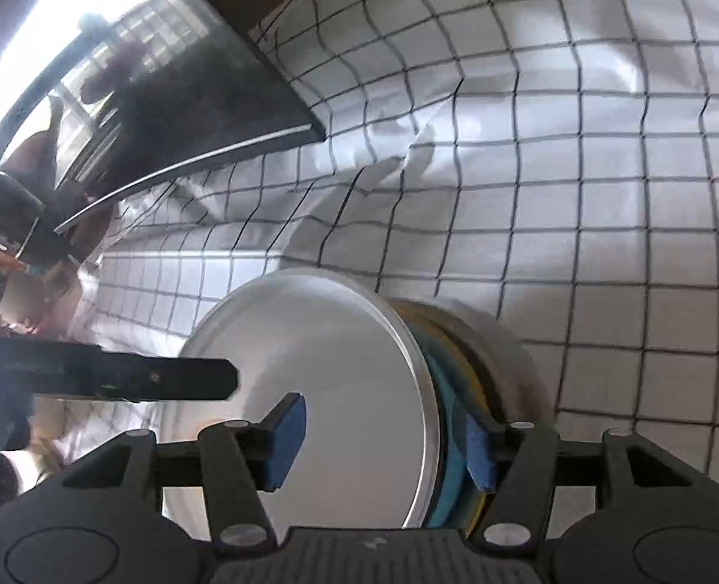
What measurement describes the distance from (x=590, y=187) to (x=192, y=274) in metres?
0.357

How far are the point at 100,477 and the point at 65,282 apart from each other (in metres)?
1.001

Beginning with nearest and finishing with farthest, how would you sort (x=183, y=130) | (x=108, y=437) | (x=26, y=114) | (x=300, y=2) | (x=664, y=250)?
(x=664, y=250)
(x=300, y=2)
(x=183, y=130)
(x=26, y=114)
(x=108, y=437)

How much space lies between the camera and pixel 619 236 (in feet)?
0.814

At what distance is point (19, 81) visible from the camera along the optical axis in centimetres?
34.8

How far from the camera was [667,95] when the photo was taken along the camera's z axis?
0.226 m

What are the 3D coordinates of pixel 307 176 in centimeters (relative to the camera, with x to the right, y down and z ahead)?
(-5.1, -11.4, 43.5)

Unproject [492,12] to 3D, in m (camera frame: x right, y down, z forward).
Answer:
(0.090, -0.193, 0.259)

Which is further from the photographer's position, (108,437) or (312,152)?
(108,437)

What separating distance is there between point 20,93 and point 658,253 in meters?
0.616

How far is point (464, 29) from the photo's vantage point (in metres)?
0.282

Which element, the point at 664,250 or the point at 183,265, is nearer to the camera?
the point at 664,250

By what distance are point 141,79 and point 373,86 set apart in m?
0.194

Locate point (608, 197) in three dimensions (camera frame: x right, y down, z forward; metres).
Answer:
(0.163, -0.063, 0.261)

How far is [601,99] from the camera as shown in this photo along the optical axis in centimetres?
25.0

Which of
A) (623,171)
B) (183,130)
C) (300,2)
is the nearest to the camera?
(623,171)

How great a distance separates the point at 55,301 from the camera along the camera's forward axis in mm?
856

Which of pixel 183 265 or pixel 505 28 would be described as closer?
pixel 505 28

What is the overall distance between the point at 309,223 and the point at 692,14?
0.333 m

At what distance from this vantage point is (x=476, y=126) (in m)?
0.306

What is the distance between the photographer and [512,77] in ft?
0.938

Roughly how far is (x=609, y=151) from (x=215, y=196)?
408 mm

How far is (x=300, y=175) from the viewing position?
44.0 cm
